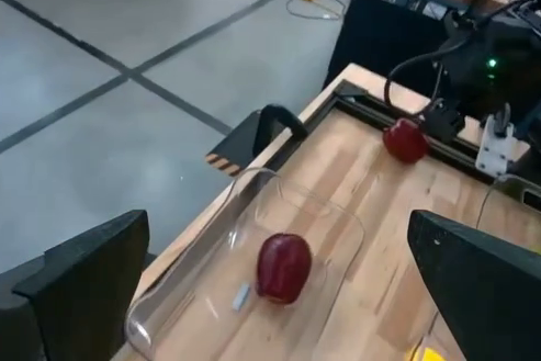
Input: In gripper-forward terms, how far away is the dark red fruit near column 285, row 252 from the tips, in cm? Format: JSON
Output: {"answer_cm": 27.0}
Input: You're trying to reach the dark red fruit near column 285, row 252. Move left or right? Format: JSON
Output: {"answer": "right"}
